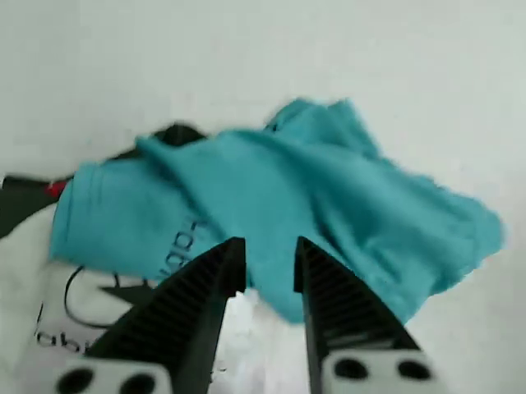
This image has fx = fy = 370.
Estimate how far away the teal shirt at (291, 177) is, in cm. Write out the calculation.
Physical size ≈ 17.2 cm
Edges: (261, 293), (311, 103)
Size in pixels = sqrt((311 - 261)^2 + (293 - 103)^2) = 196 px
Distance = focal length * physical size / size in pixels = 370 * 17.2 / 196 = 32.5 cm
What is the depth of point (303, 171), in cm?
30.1
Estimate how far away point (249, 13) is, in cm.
39.0
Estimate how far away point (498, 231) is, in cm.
29.4
